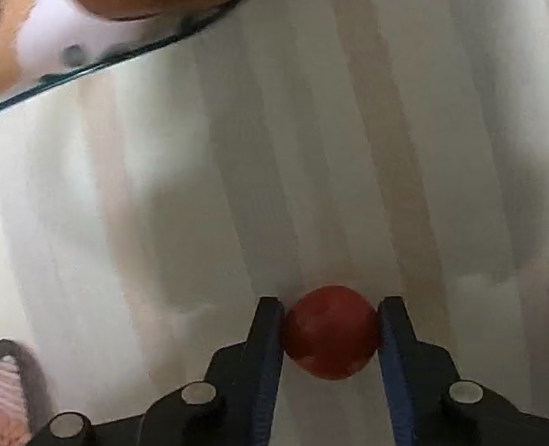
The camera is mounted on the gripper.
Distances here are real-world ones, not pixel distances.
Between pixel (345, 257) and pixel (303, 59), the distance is 61 mm.
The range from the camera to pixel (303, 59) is 127 mm.
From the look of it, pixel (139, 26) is 103 mm from the camera.
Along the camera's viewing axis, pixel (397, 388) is 91 mm out.
